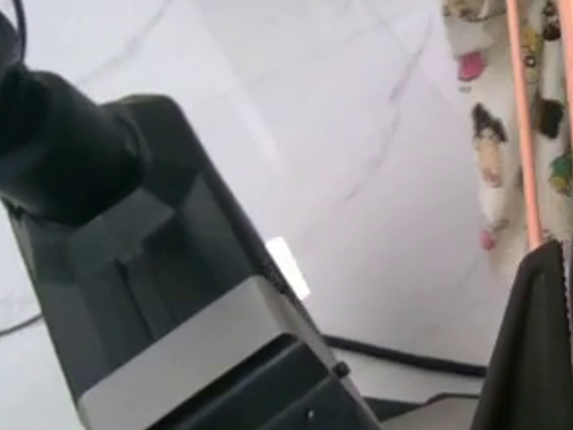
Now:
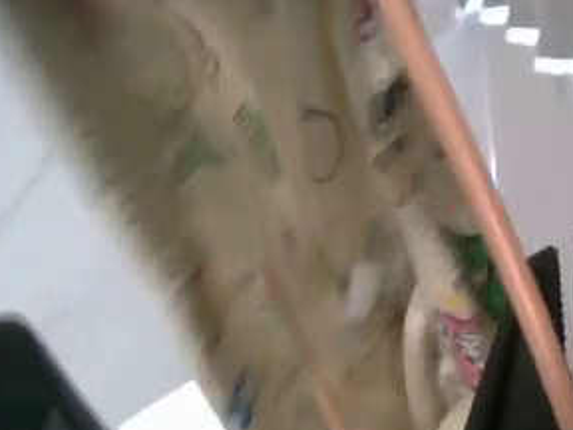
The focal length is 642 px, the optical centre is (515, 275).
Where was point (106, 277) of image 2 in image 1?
[213, 111]
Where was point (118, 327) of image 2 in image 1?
[221, 158]
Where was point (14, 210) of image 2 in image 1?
[135, 38]
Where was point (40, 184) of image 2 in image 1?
[159, 16]
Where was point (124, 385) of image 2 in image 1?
hidden
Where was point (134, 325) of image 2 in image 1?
[236, 158]
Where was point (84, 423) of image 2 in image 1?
[222, 189]
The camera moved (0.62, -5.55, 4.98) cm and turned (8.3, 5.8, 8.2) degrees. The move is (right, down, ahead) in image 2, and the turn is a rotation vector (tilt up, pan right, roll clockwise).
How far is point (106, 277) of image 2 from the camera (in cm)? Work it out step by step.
Match in image 1: (213, 111)
Lens distortion: too large to triangulate
Depth ≈ 125.2 cm
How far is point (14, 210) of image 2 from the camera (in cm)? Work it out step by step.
Match in image 1: (135, 38)
Lens distortion: too large to triangulate
Depth ≈ 134.3 cm
